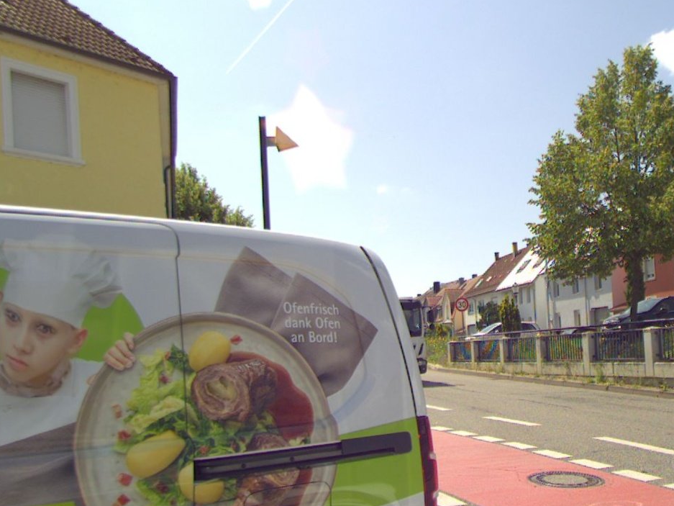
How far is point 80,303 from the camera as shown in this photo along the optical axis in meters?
1.97

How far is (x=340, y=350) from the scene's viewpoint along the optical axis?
2.27m

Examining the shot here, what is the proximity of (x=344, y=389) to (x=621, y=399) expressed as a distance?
13054 mm

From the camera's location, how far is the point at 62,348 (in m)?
1.93

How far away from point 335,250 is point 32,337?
926mm

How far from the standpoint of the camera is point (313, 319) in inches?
88.9

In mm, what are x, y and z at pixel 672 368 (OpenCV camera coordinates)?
(7738, 2537, 15373)

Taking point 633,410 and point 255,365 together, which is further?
point 633,410

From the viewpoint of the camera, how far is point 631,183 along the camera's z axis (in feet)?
69.7

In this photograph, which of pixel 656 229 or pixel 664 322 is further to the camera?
pixel 656 229

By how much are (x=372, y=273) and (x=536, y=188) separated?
64.5 feet

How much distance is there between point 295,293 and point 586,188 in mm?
18707

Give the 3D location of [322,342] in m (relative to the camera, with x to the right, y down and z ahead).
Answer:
(-0.04, 0.28, 2.27)

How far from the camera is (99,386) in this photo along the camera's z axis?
2094mm

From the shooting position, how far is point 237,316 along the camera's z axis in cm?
216

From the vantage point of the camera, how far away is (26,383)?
6.10 ft

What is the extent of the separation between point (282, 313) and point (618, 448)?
707cm

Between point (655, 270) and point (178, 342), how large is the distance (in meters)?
52.2

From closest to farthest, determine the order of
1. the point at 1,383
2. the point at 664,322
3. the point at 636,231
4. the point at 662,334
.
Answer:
the point at 1,383 → the point at 664,322 → the point at 662,334 → the point at 636,231

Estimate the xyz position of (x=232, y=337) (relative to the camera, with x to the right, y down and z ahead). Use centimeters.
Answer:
(-30, 24, 213)

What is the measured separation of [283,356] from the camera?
219 cm

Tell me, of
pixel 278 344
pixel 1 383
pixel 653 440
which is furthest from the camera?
pixel 653 440

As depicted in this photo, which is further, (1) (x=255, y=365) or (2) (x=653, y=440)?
(2) (x=653, y=440)
